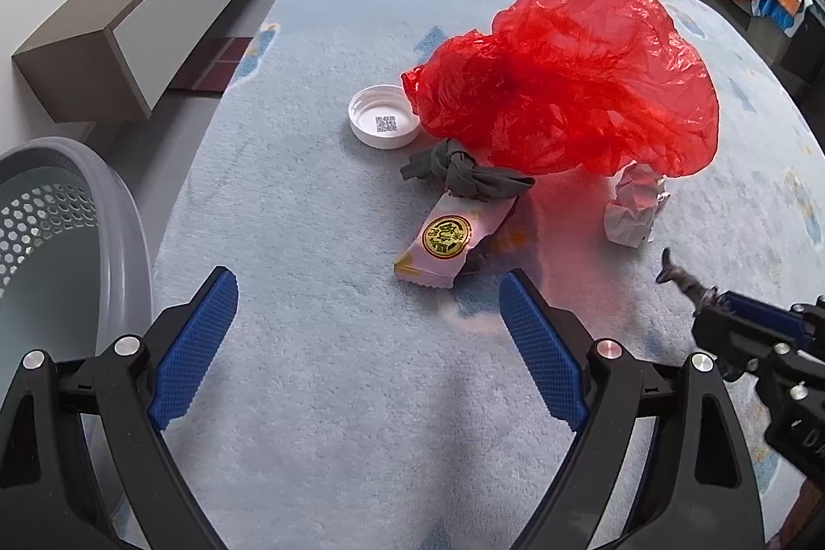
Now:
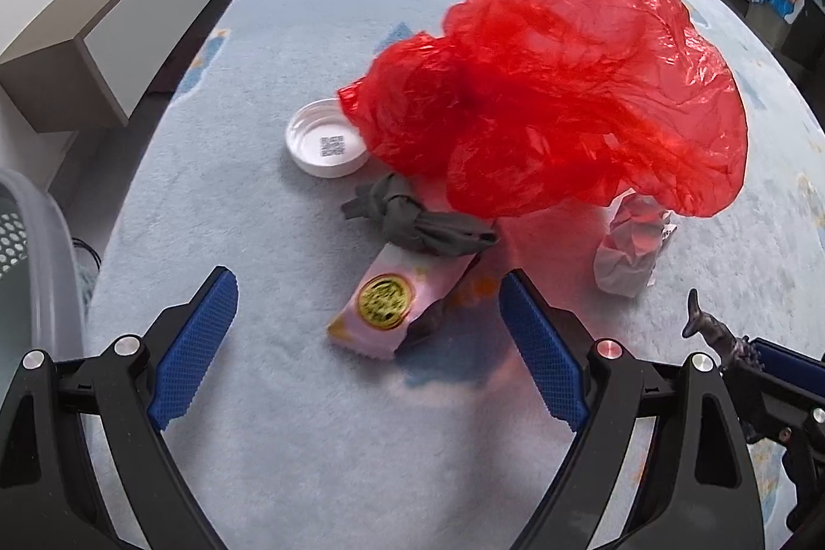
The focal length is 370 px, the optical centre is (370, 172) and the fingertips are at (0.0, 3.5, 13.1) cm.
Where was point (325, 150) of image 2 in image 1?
[380, 127]
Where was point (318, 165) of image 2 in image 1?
[377, 137]
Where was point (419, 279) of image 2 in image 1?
[474, 217]
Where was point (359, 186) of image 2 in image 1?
[413, 155]
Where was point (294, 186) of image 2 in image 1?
[355, 155]
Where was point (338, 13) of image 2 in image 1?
[378, 15]
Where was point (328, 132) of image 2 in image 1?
[381, 113]
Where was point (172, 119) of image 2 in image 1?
[234, 98]
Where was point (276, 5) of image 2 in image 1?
[319, 5]
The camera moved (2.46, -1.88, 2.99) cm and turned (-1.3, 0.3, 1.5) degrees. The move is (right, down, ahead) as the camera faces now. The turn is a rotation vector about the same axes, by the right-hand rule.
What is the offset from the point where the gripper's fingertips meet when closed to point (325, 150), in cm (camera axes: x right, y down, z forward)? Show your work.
In image 1: (380, 127)
Lens distortion: small
With the camera's turn undone = (380, 127) rotated by (1.3, -0.3, -1.5) degrees = (377, 118)
Parallax in x = 377 - 325 = 52 px
Pixels from centre = 377 - 370 = 7 px
Depth = (focal length · move right - pixels from centre · move ahead) / parallax = (370 · 2.46 - 7 · 2.99) / 52 = (910.2 - 20.93) / 52 = 889.27 / 52 = 17.1 cm
Right of the camera = (x - centre x) · depth / focal length = (325 - 370) · 17.1 / 370 = -2.1 cm
Down from the camera = (y - centre y) · depth / focal length = (150 - 172) · 17.1 / 370 = -1.0 cm
From the fingertips = (right, down, depth) - fingertips = (-2.1, -1.0, 17.1) - (0.0, 3.5, 13.1) = (-2.1, -4.5, 4.0) cm
Between the fingers? no
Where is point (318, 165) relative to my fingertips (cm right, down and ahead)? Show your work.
In image 1: (377, 137)
Lens distortion: small
With the camera's turn undone = (377, 137) rotated by (1.3, -0.3, -1.5) degrees = (374, 128)
Parallax in x = 374 - 318 = 56 px
Pixels from centre = 374 - 370 = 4 px
Depth = (focal length · move right - pixels from centre · move ahead) / parallax = (370 · 2.46 - 4 · 2.99) / 56 = (910.2 - 11.96) / 56 = 898.24 / 56 = 16.0 cm
Right of the camera = (x - centre x) · depth / focal length = (318 - 370) · 16.0 / 370 = -2.2 cm
Down from the camera = (y - centre y) · depth / focal length = (165 - 172) · 16.0 / 370 = -0.3 cm
From the fingertips = (right, down, depth) - fingertips = (-2.2, -0.3, 16.0) - (0.0, 3.5, 13.1) = (-2.2, -3.8, 2.9) cm
Between the fingers? no
